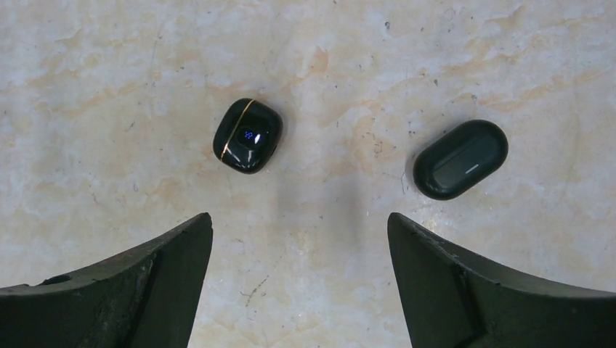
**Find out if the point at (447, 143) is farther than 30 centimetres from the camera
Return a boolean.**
false

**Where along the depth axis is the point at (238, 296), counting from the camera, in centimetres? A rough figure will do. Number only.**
25

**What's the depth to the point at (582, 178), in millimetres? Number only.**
221

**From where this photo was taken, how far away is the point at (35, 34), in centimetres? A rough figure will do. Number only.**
27

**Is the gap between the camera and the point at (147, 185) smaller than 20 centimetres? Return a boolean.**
false

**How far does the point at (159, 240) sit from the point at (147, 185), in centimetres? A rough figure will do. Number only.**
18

